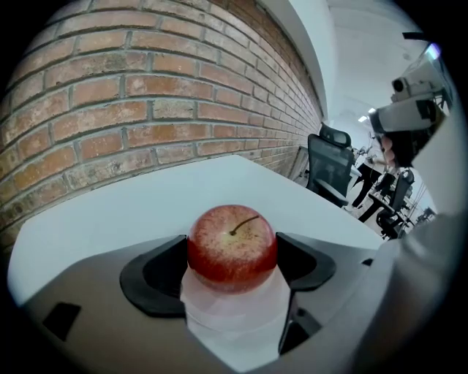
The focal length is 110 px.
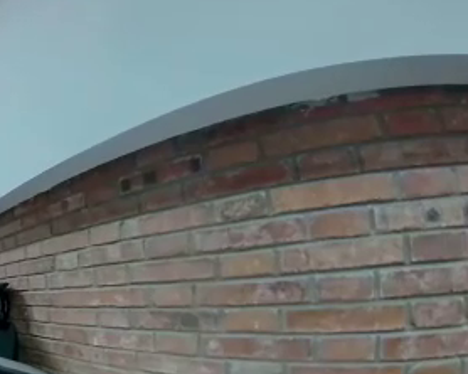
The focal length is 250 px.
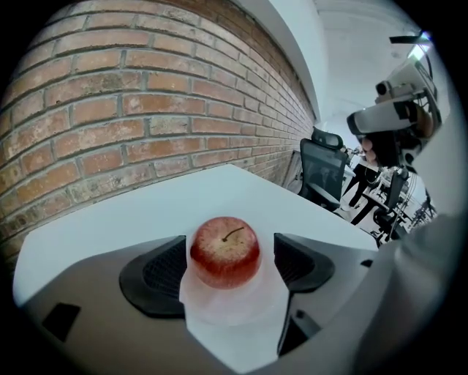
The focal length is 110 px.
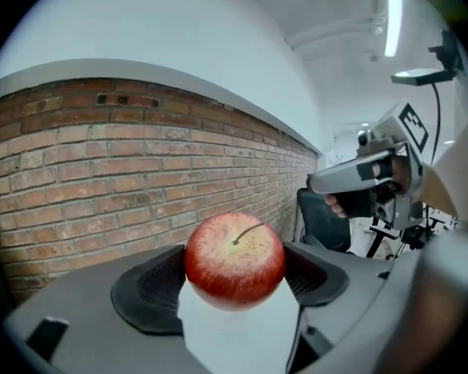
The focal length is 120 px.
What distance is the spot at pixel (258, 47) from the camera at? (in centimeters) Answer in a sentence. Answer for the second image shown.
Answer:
The estimated depth of the spot at pixel (258, 47) from the camera is 43 centimetres.
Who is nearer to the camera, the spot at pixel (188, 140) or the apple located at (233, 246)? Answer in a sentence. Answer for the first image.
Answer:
Of the spot at pixel (188, 140) and the apple located at (233, 246), the one in front from the camera's view is the apple located at (233, 246).
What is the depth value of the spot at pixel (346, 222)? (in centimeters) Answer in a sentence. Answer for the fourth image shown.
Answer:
The z-distance from the camera to the spot at pixel (346, 222) is 75 centimetres.
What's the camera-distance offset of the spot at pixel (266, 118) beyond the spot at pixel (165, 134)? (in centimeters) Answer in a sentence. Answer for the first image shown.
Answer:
The additional distance from the camera to the spot at pixel (266, 118), beyond the spot at pixel (165, 134), is 26 centimetres.
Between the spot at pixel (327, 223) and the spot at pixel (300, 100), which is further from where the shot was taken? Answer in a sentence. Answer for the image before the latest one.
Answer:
Measured from the camera, the farther of the spot at pixel (300, 100) and the spot at pixel (327, 223) is the spot at pixel (300, 100).
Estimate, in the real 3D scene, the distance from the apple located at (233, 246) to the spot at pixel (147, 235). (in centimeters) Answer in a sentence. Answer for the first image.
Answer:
The straight-line distance between the apple located at (233, 246) and the spot at pixel (147, 235) is 14 centimetres.
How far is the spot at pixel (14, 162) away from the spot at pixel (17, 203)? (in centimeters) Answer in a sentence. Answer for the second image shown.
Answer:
The spot at pixel (17, 203) lies at a distance from the spot at pixel (14, 162) of about 19 centimetres.
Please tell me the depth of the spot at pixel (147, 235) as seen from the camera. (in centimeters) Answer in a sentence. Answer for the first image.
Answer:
The distance from the camera to the spot at pixel (147, 235) is 13 centimetres.
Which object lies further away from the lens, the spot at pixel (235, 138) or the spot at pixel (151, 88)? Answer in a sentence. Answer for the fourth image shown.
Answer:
Given the spot at pixel (235, 138) and the spot at pixel (151, 88), the farther one from the lens is the spot at pixel (235, 138).
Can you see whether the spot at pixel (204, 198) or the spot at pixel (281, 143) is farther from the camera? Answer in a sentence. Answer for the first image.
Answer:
Of the spot at pixel (204, 198) and the spot at pixel (281, 143), the one sitting further away is the spot at pixel (281, 143).
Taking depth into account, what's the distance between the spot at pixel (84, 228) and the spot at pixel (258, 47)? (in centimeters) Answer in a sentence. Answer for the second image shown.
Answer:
The spot at pixel (258, 47) lies at a distance from the spot at pixel (84, 228) of about 59 centimetres.
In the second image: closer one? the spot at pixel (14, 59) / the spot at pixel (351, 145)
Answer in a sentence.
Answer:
Of the spot at pixel (14, 59) and the spot at pixel (351, 145), the one in front from the camera's view is the spot at pixel (351, 145).
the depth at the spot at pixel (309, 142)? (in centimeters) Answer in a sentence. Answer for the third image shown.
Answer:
The camera is separated from the spot at pixel (309, 142) by 76 centimetres.
